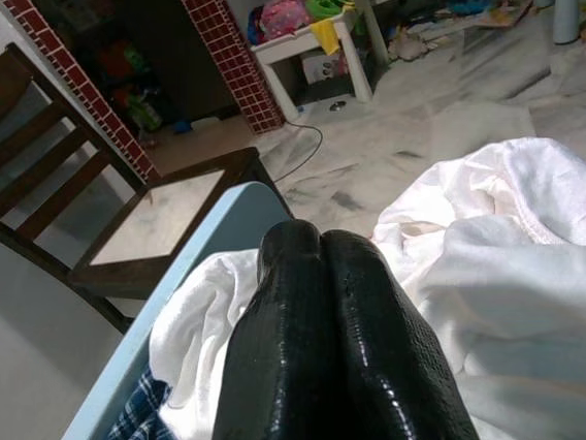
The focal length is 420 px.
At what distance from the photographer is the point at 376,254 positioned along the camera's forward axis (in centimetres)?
7.7

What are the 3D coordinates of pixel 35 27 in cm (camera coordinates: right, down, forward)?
(-62.7, -46.9, 100.0)

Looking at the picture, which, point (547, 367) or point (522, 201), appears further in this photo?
point (522, 201)

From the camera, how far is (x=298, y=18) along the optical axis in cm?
160.7

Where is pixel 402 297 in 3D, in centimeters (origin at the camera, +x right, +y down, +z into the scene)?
(1.8, 1.3, 6.7)

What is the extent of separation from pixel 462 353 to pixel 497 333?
15 mm

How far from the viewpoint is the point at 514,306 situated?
148 mm

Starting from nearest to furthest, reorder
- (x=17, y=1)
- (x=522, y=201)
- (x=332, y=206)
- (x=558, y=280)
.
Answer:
(x=558, y=280) → (x=522, y=201) → (x=17, y=1) → (x=332, y=206)

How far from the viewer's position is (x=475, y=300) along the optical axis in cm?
15.2

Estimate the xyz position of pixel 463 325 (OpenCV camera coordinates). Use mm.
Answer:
(65, 40, 157)

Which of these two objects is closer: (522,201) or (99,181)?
(522,201)

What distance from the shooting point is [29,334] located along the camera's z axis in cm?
89.2

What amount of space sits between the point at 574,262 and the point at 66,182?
3.356ft

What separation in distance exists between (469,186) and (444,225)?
27 millimetres

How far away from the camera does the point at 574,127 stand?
3.692ft

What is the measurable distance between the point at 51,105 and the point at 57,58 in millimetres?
153

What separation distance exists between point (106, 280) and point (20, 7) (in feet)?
2.311

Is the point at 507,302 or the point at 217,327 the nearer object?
the point at 507,302

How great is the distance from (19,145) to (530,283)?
3.399ft

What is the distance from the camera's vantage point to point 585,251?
148 mm

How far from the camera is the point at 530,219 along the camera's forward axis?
195mm

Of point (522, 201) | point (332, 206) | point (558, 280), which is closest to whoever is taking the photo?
point (558, 280)

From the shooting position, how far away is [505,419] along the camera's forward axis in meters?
0.148
